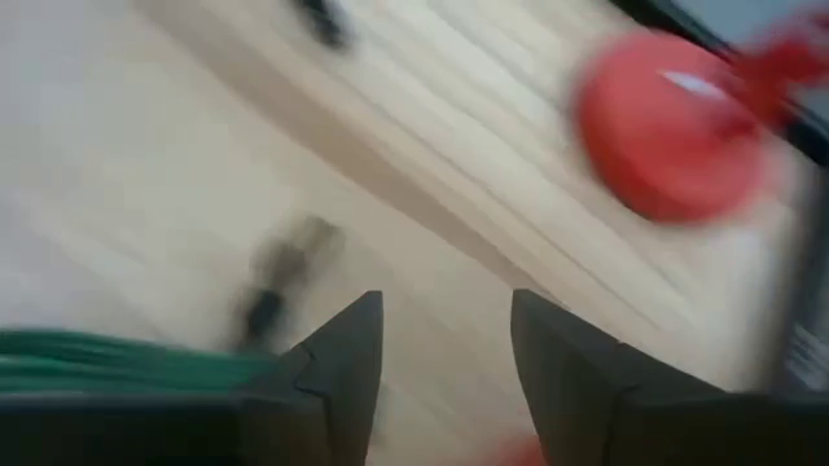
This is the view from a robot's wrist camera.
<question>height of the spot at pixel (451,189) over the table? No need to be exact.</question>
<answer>~0 cm.</answer>
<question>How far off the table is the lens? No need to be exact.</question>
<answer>~21 cm.</answer>
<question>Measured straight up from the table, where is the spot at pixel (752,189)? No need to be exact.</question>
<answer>~3 cm.</answer>
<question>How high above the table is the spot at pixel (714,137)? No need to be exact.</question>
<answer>~3 cm.</answer>
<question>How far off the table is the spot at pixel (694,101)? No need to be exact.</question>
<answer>~3 cm.</answer>
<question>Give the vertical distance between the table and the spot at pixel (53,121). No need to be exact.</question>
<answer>~0 cm.</answer>
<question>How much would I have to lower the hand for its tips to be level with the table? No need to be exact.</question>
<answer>~11 cm.</answer>
